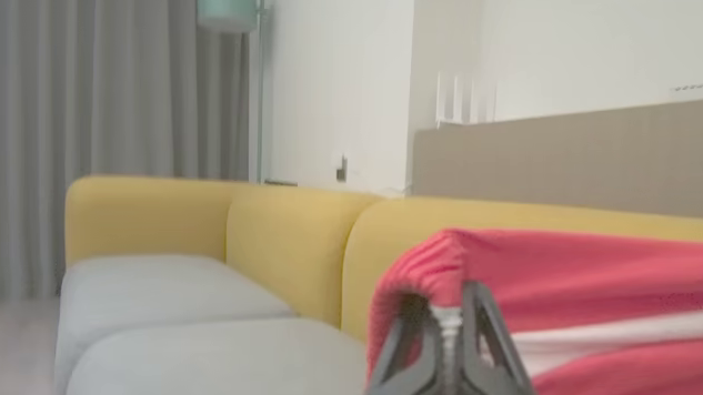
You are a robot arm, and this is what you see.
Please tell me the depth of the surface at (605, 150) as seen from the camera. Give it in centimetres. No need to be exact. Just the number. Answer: 107
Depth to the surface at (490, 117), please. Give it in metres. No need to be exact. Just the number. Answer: 1.80
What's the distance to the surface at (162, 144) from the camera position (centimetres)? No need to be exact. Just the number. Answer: 327
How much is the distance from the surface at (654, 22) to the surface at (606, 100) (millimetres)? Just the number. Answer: 214
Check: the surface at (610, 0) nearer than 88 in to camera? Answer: Yep.
